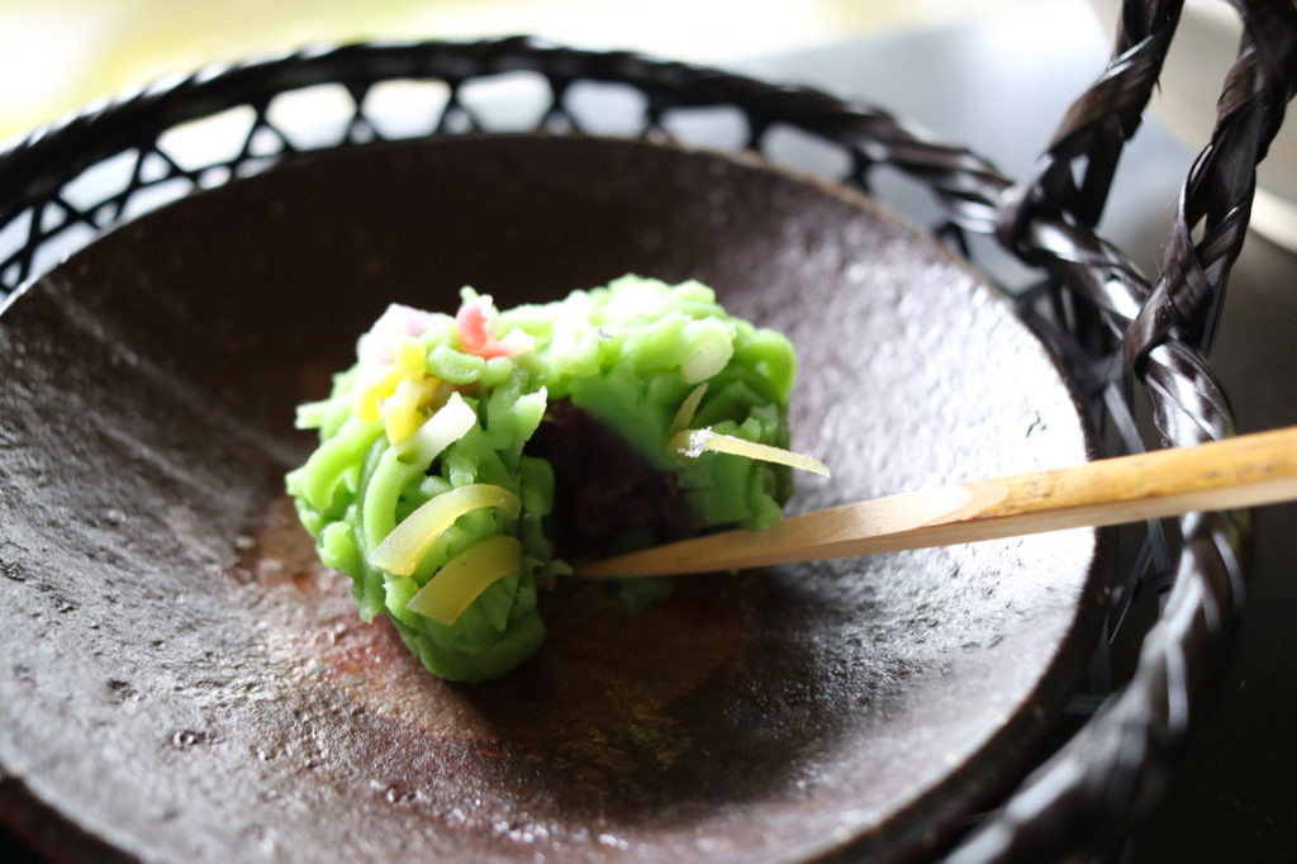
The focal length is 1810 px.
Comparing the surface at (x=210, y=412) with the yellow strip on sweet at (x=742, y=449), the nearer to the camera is the yellow strip on sweet at (x=742, y=449).
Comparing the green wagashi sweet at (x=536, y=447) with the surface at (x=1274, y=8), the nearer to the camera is the surface at (x=1274, y=8).
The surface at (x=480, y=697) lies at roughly 16.4 cm from the camera.
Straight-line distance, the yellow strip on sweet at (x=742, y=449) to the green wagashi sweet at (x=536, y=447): 2.2 cm.
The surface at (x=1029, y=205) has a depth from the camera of 17.6 cm.
